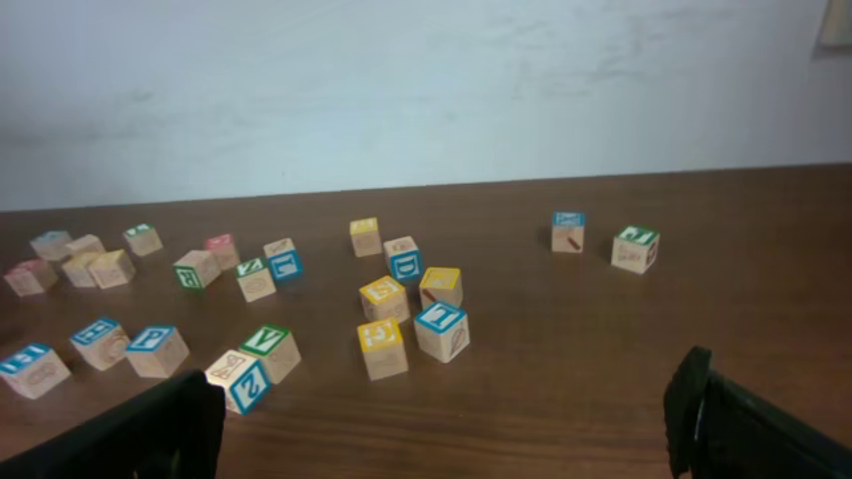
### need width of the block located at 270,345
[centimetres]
4.0 centimetres.

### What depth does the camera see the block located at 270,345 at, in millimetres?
333 millimetres.

